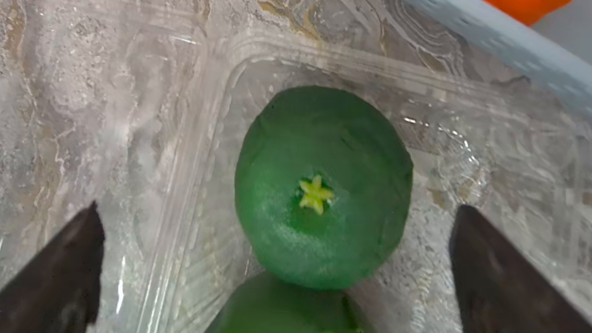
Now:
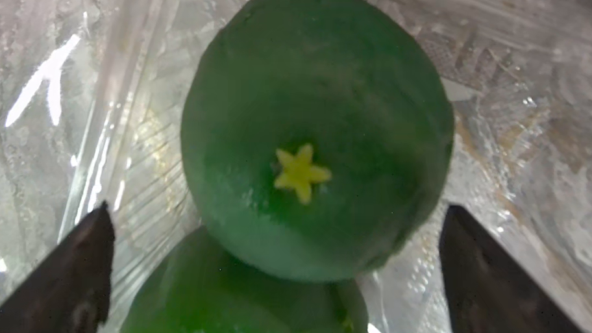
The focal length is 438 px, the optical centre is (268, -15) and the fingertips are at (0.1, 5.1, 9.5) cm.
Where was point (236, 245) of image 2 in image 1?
[277, 256]
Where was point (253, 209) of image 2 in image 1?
[287, 226]
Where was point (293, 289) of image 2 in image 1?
[319, 299]
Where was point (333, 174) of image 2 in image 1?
[336, 192]
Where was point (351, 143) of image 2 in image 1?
[345, 172]
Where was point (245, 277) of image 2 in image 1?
[284, 291]
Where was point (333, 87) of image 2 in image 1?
[330, 138]
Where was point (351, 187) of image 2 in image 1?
[346, 204]
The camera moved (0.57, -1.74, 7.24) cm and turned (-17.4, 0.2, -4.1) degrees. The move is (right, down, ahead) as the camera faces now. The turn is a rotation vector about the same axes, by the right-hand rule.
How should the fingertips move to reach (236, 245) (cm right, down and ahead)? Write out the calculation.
Same point in image 1: (277, 256)
Lens distortion: small
Without the rotation = (277, 256) rotated by (17.4, -0.2, 4.1) degrees = (262, 97)
Parallax in y = 97 − 245 = -148 px
Pixels from centre = 97 − (-15) = 112 px
Depth = (focal length × move down − pixels from centre × move ahead) ÷ parallax = (438 × (-1.74) − 112 × 7.24) ÷ (-148) = (-762.12 − 810.88) ÷ (-148) = -1573 ÷ (-148) = 10.6 cm
Right of the camera ≈ -0.8 cm
Down from the camera ≈ 5.9 cm
Offset = (right, down, depth) − fingertips = (-0.8, 5.9, 10.6) − (0.1, 5.1, 9.5) = (-0.9, 0.8, 1.1) cm
If I closed now, would that point be between the fingertips? maybe
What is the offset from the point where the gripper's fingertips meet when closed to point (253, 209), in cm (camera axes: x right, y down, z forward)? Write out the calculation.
Same point in image 1: (287, 226)
Lens distortion: small
Without the rotation = (287, 226) rotated by (17.4, -0.2, 4.1) degrees = (273, 74)
Parallax in y = 74 − 209 = -135 px
Pixels from centre = 74 − (-15) = 89 px
Depth = (focal length × move down − pixels from centre × move ahead) ÷ parallax = (438 × (-1.74) − 89 × 7.24) ÷ (-135) = (-762.12 − 644.36) ÷ (-135) = -1406.48 ÷ (-135) = 10.4 cm
Right of the camera ≈ -0.3 cm
Down from the camera ≈ 5.0 cm
Offset = (right, down, depth) − fingertips = (-0.3, 5.0, 10.4) − (0.1, 5.1, 9.5) = (-0.4, -0.1, 0.9) cm
If I closed now, would that point be between the fingertips? maybe
